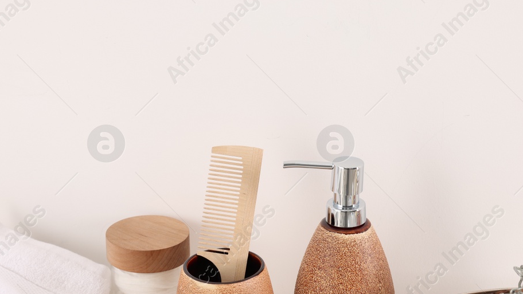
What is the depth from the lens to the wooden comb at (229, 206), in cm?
71.2
